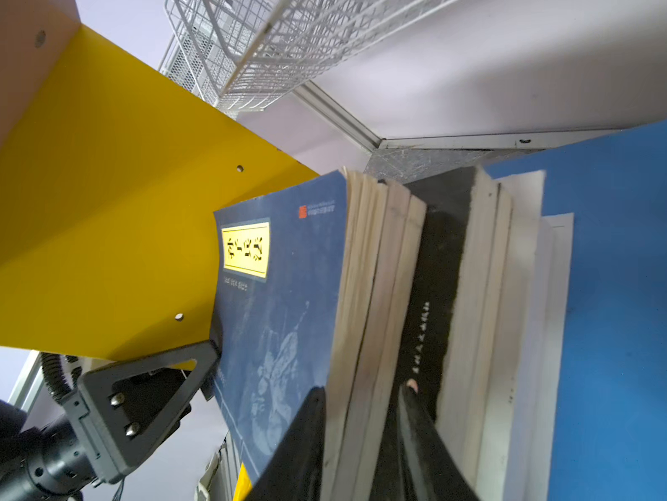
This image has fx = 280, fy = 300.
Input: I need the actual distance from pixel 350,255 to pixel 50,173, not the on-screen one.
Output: Roughly 22.3 centimetres in a straight line.
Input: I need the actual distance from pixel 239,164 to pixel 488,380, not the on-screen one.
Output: Roughly 24.8 centimetres in a straight line.
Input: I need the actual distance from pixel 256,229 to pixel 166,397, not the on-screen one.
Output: Roughly 14.2 centimetres in a straight line.
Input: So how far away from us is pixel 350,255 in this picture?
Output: The camera is 10.4 centimetres from pixel 350,255.
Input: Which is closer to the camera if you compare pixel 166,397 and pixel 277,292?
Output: Pixel 277,292 is closest.
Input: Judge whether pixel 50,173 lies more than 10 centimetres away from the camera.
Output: Yes
